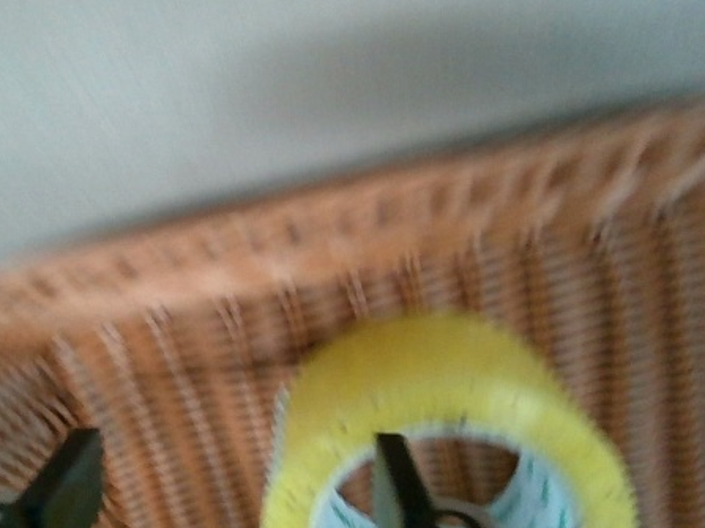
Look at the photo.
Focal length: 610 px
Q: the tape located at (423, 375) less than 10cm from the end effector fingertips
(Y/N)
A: Y
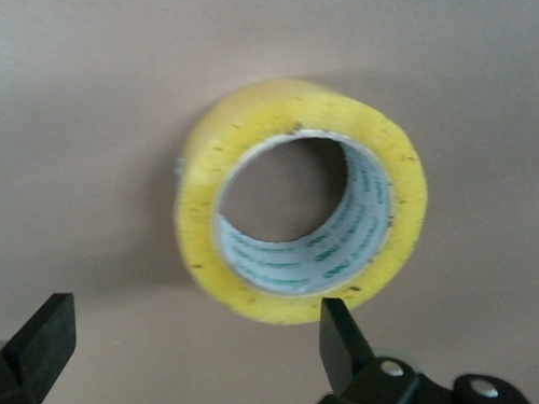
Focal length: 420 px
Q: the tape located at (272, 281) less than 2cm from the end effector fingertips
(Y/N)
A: N
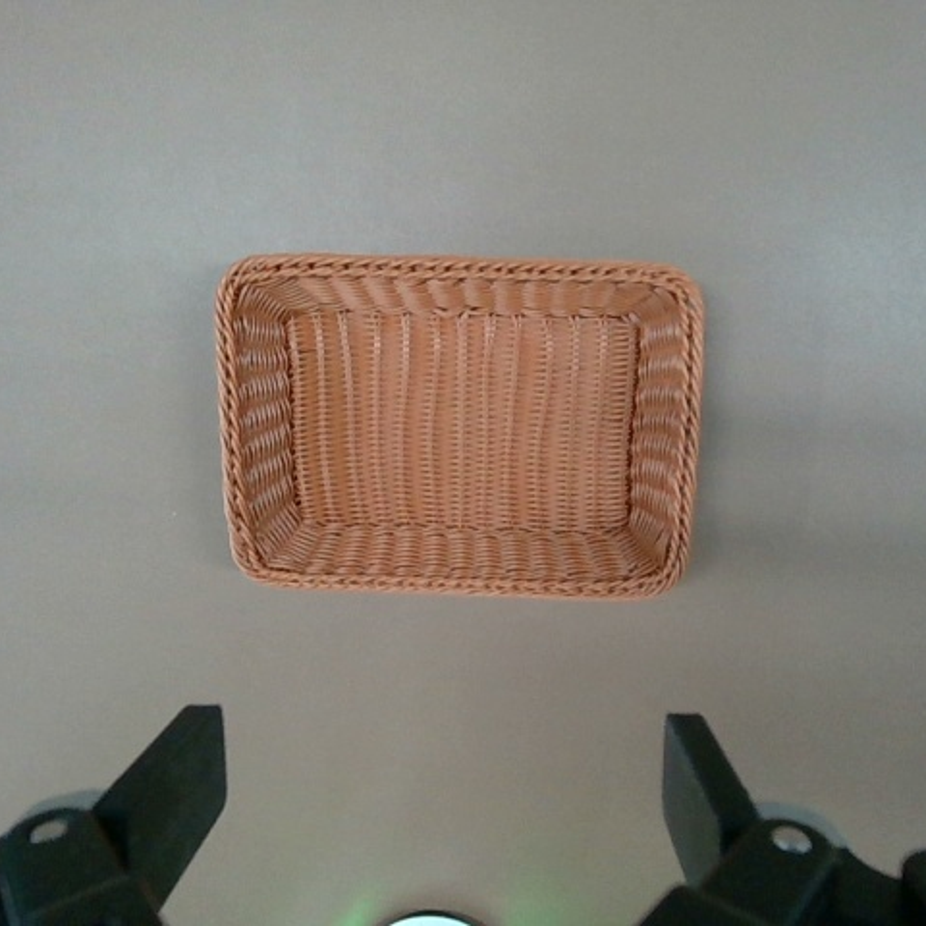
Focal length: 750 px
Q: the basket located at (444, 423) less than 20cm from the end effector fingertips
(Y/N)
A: N
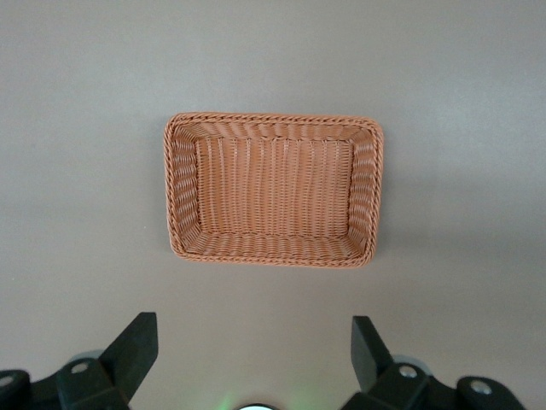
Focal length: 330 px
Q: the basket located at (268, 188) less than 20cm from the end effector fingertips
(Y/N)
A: N
